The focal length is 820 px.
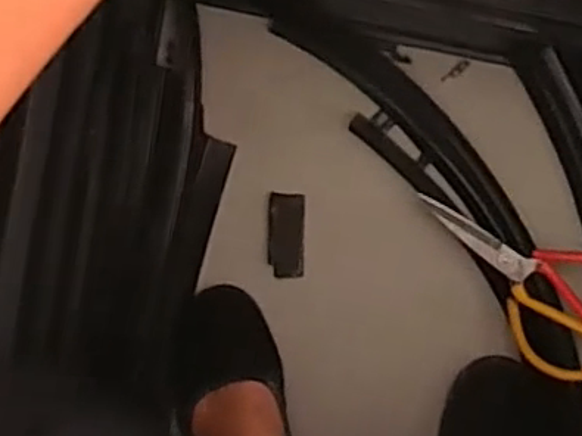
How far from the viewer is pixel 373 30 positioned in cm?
69.3

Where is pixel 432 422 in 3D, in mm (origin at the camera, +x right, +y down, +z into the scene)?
(121, 175, 701)

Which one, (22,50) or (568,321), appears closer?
(22,50)

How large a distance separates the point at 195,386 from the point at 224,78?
26.3 centimetres

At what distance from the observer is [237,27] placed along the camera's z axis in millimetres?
684

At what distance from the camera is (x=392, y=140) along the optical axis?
2.283ft

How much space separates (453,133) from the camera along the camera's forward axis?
692 mm

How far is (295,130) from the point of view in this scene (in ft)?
2.298

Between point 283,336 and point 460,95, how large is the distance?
0.834 feet

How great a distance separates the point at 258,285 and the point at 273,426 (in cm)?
12.0

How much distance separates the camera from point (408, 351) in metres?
0.692

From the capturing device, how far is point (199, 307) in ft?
2.334

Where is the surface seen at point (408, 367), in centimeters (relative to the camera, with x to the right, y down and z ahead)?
(10.0, 12.7, 69.2)

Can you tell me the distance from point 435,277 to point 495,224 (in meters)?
0.066

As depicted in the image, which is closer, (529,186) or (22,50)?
(22,50)

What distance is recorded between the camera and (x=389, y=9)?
0.684 m

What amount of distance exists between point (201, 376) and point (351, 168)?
0.724ft

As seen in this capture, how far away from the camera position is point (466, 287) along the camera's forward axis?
681mm

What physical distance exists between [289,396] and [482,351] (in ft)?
0.552

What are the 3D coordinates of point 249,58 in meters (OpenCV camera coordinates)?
(-0.034, -0.134, 0.690)

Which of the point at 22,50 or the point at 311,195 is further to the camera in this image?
the point at 311,195
